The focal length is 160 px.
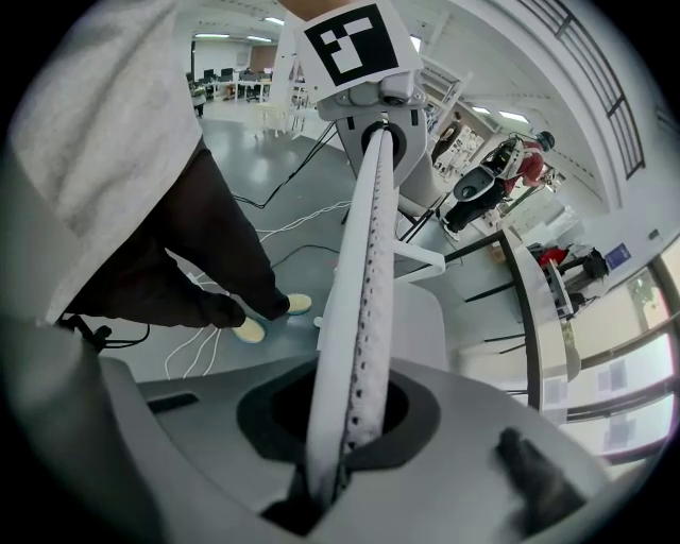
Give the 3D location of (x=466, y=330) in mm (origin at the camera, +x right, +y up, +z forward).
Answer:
(1095, -521, 1177)

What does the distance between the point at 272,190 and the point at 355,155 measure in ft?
4.570

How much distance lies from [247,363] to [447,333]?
4.547 ft

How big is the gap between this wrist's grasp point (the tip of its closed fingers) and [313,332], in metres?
0.815

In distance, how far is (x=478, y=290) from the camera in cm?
149.8

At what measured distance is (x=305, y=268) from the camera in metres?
1.022

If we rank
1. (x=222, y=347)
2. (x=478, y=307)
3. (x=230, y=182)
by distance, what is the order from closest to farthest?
(x=222, y=347)
(x=230, y=182)
(x=478, y=307)

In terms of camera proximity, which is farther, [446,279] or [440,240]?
[440,240]

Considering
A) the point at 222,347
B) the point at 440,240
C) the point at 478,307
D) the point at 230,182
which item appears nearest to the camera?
the point at 222,347

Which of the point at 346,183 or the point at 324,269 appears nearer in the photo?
the point at 324,269

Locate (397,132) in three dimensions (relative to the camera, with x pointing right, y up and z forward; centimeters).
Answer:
(5.7, 14.7, 13.2)

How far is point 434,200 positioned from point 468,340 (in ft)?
3.989

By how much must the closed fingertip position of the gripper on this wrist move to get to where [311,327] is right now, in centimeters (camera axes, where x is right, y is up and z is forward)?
(-17.2, -25.7, 75.6)

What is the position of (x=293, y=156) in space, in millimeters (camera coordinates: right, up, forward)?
(-588, 1363, 1606)

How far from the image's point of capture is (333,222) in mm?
1276

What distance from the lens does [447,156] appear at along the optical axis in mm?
3688

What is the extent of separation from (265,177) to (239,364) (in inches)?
59.77

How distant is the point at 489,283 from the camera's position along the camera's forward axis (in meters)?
1.658

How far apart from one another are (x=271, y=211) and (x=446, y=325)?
166.0 cm

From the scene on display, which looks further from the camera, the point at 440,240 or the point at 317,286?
the point at 440,240

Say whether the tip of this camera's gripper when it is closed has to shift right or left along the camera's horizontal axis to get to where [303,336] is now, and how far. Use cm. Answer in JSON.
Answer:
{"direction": "left", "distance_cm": 21.4}

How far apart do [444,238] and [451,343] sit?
131.7 centimetres

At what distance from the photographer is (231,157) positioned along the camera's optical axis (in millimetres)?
1316

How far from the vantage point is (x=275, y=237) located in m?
1.056

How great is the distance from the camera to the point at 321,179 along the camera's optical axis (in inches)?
59.67

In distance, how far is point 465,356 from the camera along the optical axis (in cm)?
105.6

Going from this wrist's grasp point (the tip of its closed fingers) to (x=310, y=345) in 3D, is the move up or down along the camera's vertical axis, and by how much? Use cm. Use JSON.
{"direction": "down", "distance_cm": 34.5}
